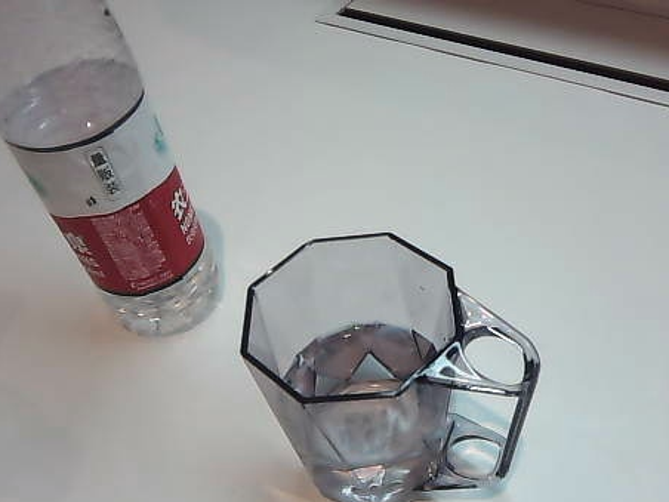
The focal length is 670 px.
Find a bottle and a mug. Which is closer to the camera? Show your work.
Bottle: pixel (49, 65), depth ≈ 25.6 cm
Mug: pixel (358, 329), depth ≈ 29.3 cm
Comparison: 25.6 < 29.3
Answer: bottle
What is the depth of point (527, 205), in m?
0.412
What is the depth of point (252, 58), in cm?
54.8
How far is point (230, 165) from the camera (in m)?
0.465
